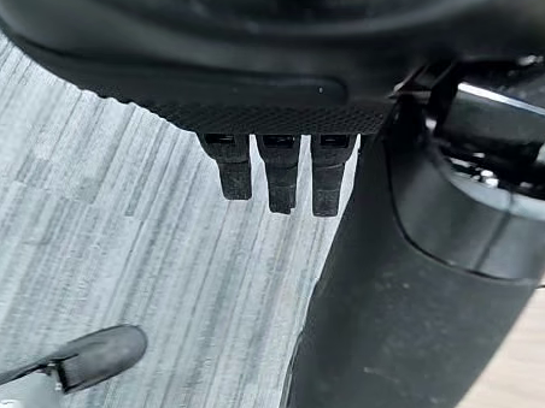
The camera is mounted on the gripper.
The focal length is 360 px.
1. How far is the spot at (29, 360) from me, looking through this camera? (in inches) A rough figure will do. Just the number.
21
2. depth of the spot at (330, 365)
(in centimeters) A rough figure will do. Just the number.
7
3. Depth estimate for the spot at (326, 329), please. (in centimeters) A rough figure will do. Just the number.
7
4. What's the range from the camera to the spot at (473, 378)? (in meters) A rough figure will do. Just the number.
0.06
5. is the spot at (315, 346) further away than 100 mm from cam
No
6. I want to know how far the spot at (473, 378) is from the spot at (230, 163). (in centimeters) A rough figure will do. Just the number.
12
